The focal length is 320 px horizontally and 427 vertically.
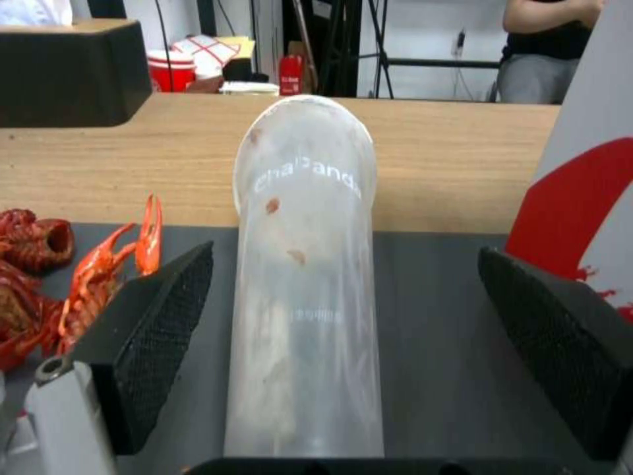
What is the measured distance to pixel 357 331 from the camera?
129 mm

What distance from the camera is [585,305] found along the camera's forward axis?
0.080 meters

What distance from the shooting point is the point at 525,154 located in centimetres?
34.6

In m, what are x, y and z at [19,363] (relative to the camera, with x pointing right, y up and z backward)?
(-0.151, -0.047, -0.162)

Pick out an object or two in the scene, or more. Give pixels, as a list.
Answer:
- clear plastic cup (306, 263)

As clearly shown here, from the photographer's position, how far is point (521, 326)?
0.319ft

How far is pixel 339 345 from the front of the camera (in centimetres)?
12.1

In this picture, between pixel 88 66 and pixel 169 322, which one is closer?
pixel 169 322

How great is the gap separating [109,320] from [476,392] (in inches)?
6.64

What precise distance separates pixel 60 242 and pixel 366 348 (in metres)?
0.221

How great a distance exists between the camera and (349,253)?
0.145m

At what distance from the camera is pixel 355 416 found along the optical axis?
11.3 cm

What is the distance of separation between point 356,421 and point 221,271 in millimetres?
142

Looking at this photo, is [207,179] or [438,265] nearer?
[438,265]

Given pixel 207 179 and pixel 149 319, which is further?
pixel 207 179

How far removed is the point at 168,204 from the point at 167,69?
2.018ft

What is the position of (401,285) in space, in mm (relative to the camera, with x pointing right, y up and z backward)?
(57, -23, -217)

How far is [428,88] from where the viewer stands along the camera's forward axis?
2.492 m
